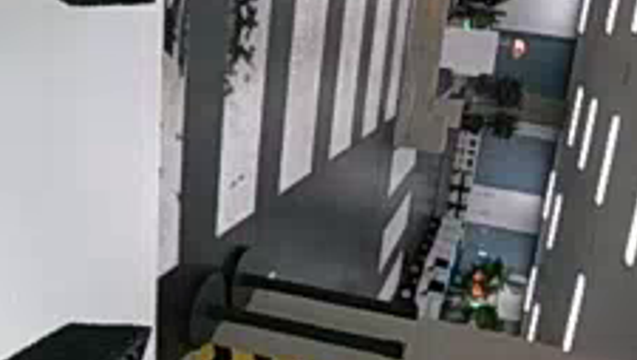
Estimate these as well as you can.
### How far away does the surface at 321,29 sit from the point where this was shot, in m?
It's about 3.577 m away.

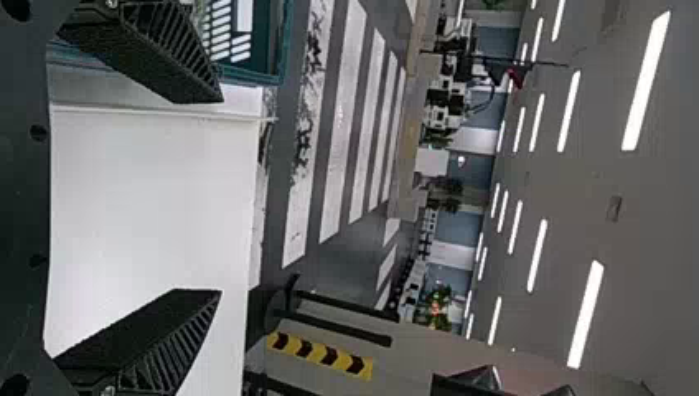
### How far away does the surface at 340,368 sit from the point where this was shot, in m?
It's about 2.418 m away.

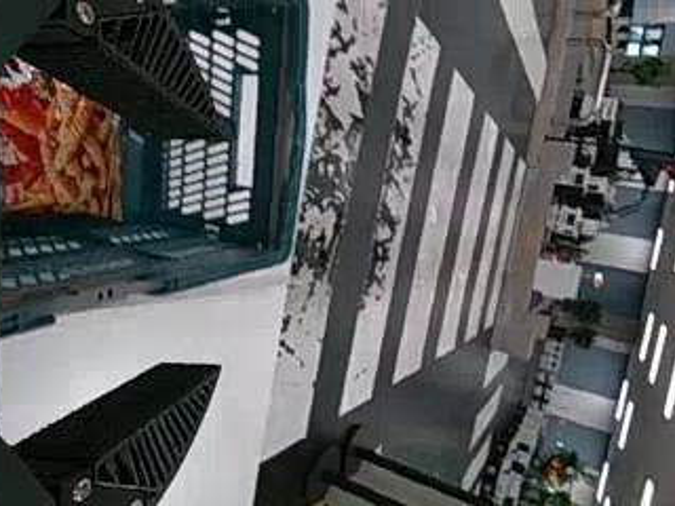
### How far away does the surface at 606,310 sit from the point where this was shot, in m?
It's about 12.894 m away.

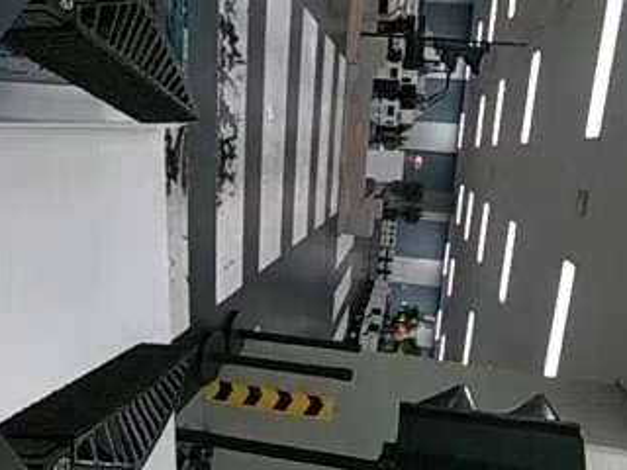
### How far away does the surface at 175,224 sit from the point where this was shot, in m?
It's about 2.160 m away.

